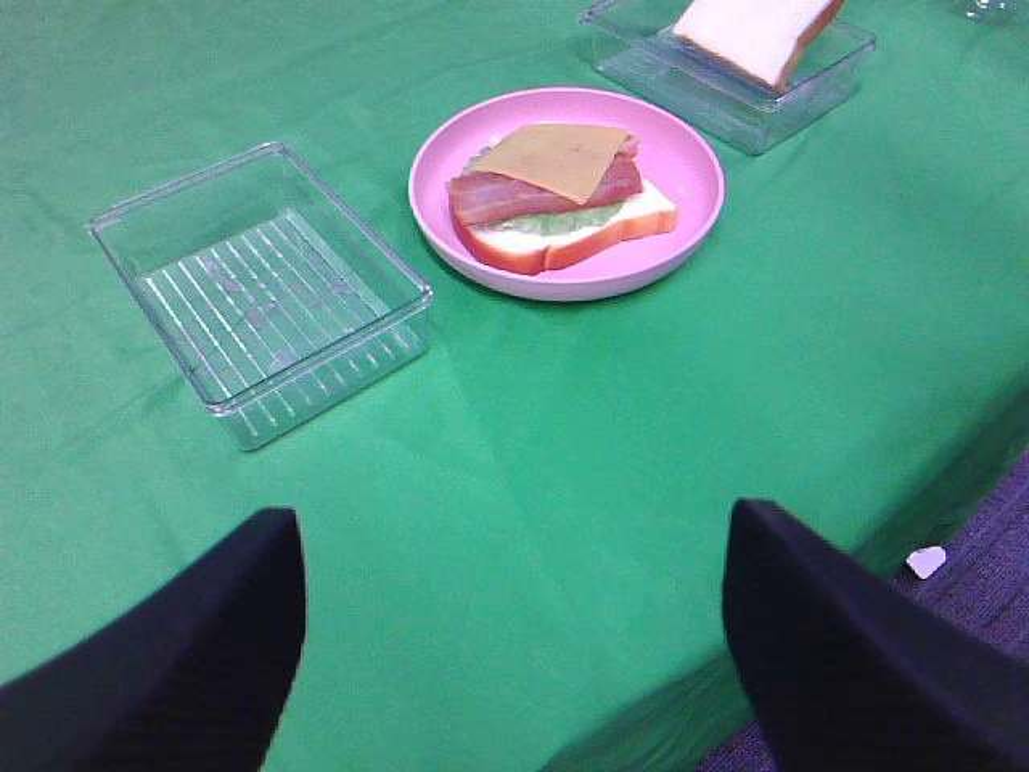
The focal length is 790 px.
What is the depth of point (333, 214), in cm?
51.0
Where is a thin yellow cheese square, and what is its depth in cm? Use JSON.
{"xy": [566, 160], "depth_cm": 54.1}
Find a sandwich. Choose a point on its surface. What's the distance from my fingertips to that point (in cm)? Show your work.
Where the fingertips would meet: pixel (511, 559), depth ~ 12.1 cm
Sandwich: pixel (558, 192), depth ~ 51.8 cm
Forward = object depth - fingertip depth = 51.8 - 12.1 = 39.7 cm
Right of the fingertips ~ 3.1 cm
Down from the fingertips ~ -13.5 cm
Distance = sqrt(forward**2 + right**2 + down**2) = sqrt(39.7**2 + 3.1**2 + (-13.5)**2) = 42.0 cm
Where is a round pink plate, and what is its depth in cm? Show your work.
Position in the image: (677, 160)
Edges: (409, 193), (724, 193)
Apparent size = 724 - 409 = 315 px
True size ~ 20.8 cm
Distance = focal length * true size / apparent size = 790 * 20.8 / 315 = 52.2 cm
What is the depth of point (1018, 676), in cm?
7.3
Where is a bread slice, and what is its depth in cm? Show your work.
Position in the image: (645, 213)
Edges: (470, 250), (675, 210)
Apparent size = sqrt((675 - 470)**2 + (250 - 210)**2) = 209 px
True size ~ 13.8 cm
Distance = focal length * true size / apparent size = 790 * 13.8 / 209 = 52.2 cm
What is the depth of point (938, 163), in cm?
58.3
